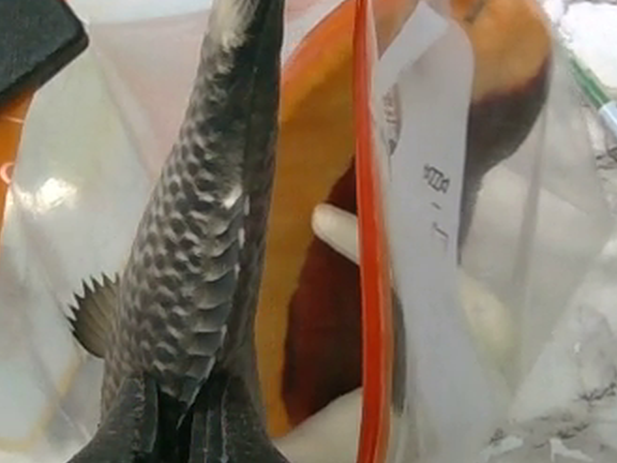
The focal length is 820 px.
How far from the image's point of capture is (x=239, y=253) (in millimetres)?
122

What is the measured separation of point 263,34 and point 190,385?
0.177 feet

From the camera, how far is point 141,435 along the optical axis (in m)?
0.107

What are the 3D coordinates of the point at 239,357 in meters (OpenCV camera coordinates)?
(-0.011, 0.020, 0.129)

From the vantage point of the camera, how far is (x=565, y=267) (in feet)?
1.202

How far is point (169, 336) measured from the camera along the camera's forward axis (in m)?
0.126

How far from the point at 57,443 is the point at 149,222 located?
0.367 meters

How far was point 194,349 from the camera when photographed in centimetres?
12.5

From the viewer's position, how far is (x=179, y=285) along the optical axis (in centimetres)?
12.4

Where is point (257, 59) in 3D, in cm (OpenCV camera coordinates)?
(-0.7, -2.4, 11.6)

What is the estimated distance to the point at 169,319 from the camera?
0.412 feet

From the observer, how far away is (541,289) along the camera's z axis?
0.365 meters

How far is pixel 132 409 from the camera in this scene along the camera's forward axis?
11.8cm

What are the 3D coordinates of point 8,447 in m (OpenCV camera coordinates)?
(-0.172, 0.124, 0.445)
